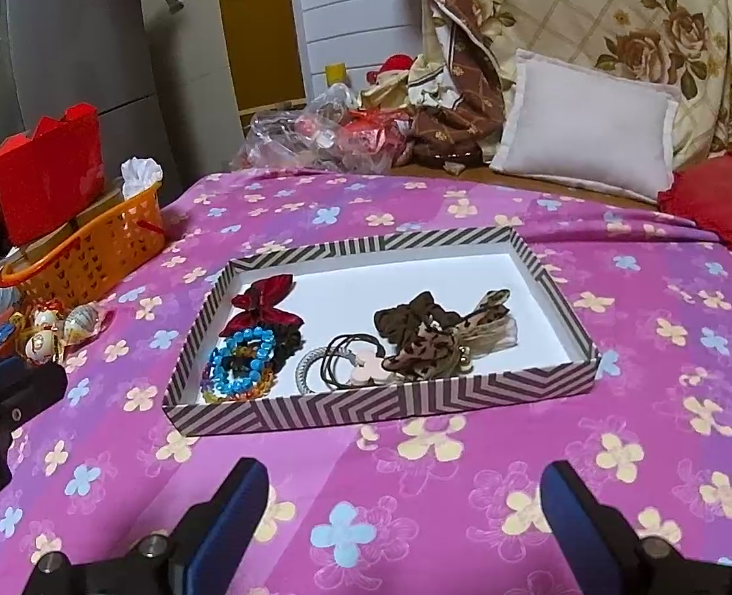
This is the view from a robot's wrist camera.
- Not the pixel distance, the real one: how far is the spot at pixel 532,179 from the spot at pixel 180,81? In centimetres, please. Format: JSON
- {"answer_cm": 155.4}
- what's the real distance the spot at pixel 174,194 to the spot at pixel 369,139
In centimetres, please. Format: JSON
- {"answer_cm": 90.4}
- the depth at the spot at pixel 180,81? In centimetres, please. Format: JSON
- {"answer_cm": 146.8}
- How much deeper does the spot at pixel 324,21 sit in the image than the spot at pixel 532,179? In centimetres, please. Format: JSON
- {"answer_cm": 29.0}
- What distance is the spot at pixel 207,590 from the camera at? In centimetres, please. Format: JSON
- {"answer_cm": 6.3}
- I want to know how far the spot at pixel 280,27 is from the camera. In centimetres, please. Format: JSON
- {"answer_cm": 112.9}
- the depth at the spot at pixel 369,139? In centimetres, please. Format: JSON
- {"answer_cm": 90.4}
